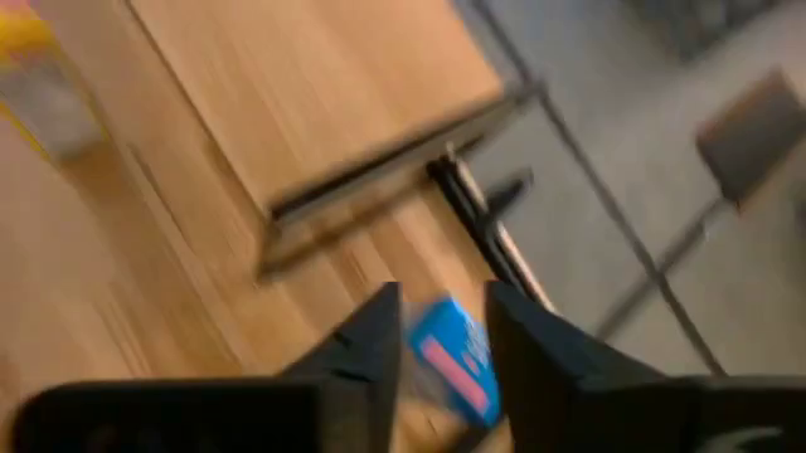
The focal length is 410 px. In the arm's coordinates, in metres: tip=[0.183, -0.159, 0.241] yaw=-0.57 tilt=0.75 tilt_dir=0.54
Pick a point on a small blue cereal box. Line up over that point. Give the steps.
Small blue cereal box: pixel (451, 360)
Going straight down, the gripper lands at: (303, 334)
Offset right in the image ≈ 0.075 m
Offset up in the image ≈ -0.019 m
Image right, in the arm's axes = (cos(yaw), sin(yaw)) = (cos(-0.57), sin(-0.57)) = (0.842, -0.540)
Image up, in the arm's axes = (-sin(yaw), cos(yaw)) = (0.540, 0.842)
Move = offset right × image right + offset up × image up = 0.075 × (0.842, -0.540) + (-0.019) × (0.540, 0.842) = (0.053, -0.056) m
New position = tip + move = (0.183, -0.159) + (0.053, -0.056) = (0.236, -0.215) m
Length of the move = √(0.053² + (-0.056)²) = 0.077 m
Lined up before moving (within 0.02 m)? 0.077 ≥ 0.02, so no
